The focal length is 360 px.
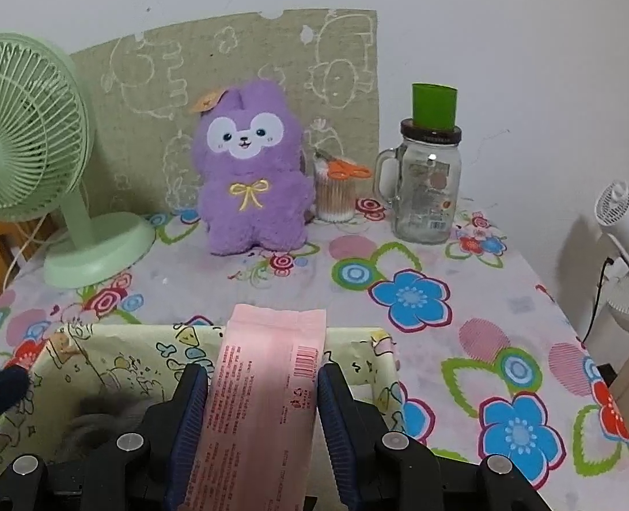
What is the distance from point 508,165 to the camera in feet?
1.726

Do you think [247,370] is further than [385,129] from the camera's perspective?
No

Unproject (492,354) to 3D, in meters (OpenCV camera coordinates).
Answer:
(0.160, 0.082, 0.277)

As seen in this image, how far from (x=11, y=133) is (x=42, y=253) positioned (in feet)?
0.945

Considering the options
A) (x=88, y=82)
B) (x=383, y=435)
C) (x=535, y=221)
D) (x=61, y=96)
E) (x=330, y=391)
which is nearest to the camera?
(x=383, y=435)

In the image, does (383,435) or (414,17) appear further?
(414,17)

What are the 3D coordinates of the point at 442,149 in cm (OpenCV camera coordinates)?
(14.3, -11.6, 36.1)

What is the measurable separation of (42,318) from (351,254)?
368mm

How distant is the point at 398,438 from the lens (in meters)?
0.078

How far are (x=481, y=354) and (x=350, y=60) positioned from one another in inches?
15.33

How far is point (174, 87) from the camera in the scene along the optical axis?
425mm

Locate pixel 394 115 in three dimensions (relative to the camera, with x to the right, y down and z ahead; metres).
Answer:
(0.119, -0.202, 0.478)

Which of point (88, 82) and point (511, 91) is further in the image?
point (511, 91)

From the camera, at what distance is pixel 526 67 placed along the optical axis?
0.435 m

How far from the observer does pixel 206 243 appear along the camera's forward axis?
1.428ft

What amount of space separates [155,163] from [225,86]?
15.7 centimetres

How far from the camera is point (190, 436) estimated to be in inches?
3.34

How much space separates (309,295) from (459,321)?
150 millimetres

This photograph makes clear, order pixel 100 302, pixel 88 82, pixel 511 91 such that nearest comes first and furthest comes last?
pixel 100 302, pixel 88 82, pixel 511 91

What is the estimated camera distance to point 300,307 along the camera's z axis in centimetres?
33.4

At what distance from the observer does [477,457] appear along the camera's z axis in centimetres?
19.9

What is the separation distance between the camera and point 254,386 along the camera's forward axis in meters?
0.113

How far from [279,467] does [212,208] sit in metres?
0.335
